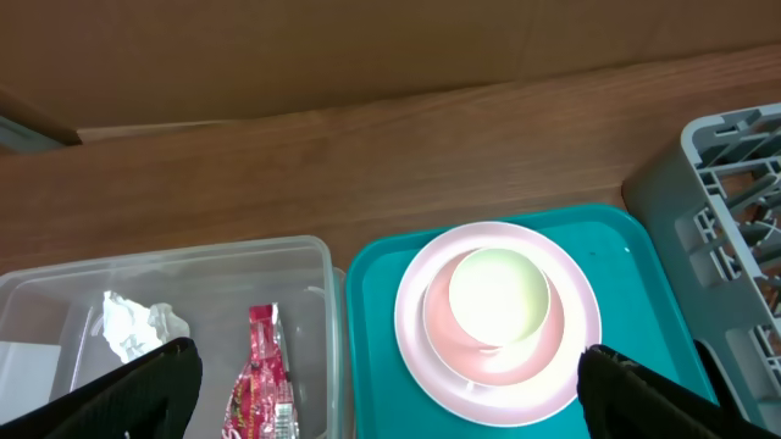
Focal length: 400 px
Imagine someone sliding the crumpled tissue wad over to the small white cup. Right or left, in the image?
Right
If the robot picked up the pale pink plate at column 559, row 356, would it need to carry it left or right to reach the crumpled tissue wad?
Left
Is the width of the small white cup too great for fingers that open to 150 millimetres?
No
What should the robot do to move the red snack wrapper at column 262, row 372 to where the crumpled tissue wad at column 134, row 323 is? Give the distances along the camera's left/right, up/down and forward/back. Give it in millimetres.
Left: 120 millimetres, up: 45 millimetres, back: 0 millimetres
To reach the small white cup, which vertical direction in the picture must the red snack wrapper travel?
Up
